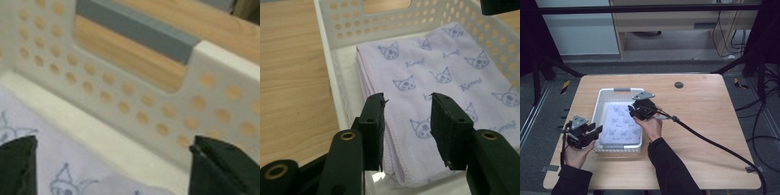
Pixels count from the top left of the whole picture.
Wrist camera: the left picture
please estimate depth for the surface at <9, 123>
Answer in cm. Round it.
approx. 22 cm
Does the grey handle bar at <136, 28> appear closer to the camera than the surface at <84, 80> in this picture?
yes
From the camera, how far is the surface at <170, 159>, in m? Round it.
approx. 0.25 m
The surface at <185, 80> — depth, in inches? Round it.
approx. 9 in
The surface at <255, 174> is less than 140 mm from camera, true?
yes
